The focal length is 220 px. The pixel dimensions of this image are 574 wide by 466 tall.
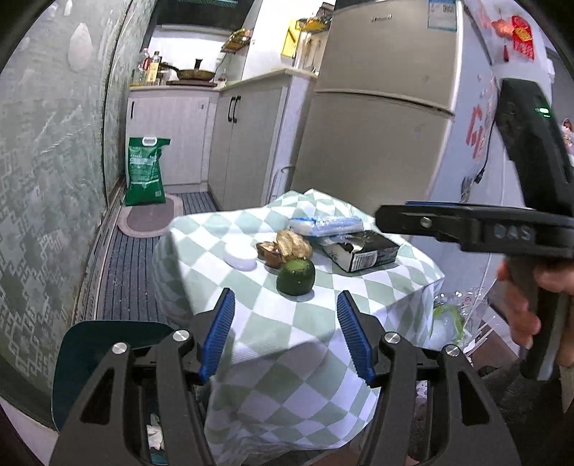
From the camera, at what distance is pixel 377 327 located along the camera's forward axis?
3.33 inches

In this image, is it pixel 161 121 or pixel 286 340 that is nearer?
pixel 286 340

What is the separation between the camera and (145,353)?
67mm

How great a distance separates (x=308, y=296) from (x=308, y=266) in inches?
0.92

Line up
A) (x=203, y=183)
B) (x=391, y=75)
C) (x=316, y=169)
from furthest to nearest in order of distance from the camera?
(x=203, y=183) > (x=316, y=169) > (x=391, y=75)

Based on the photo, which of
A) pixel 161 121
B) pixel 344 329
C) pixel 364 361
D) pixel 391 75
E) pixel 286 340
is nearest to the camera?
pixel 364 361

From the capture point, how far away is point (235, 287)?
15.9 cm

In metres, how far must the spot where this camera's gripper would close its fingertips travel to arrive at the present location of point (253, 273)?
0.059

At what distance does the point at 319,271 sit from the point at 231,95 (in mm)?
1096

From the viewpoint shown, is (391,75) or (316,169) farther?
(316,169)

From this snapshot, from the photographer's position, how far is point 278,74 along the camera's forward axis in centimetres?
53.2

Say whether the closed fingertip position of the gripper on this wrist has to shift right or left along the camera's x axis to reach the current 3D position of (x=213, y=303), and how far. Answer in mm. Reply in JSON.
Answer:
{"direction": "left", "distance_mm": 48}

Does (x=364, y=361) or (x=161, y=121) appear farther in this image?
(x=161, y=121)

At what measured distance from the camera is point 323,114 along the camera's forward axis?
502mm

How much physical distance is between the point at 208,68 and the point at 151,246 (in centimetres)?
148.3

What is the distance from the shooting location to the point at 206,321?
0.088m

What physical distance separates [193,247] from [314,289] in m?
0.114

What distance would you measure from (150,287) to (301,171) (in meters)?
0.642

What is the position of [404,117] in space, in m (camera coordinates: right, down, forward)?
(0.219, -0.219, 0.316)

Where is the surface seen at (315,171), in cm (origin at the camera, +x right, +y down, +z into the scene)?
(8.3, -17.6, 56.8)

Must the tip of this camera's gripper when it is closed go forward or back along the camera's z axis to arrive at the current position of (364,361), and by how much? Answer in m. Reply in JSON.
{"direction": "back", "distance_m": 0.060}

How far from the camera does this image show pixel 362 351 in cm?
7.4

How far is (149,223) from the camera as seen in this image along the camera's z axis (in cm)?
98.4

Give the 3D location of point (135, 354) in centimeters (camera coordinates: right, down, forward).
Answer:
(-5.9, 4.7, 6.4)

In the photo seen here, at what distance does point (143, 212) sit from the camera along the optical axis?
3.455 ft

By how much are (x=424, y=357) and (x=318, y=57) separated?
1.560 metres

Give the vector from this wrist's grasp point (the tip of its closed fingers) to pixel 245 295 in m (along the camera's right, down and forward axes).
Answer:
(-0.029, 0.008, 0.025)
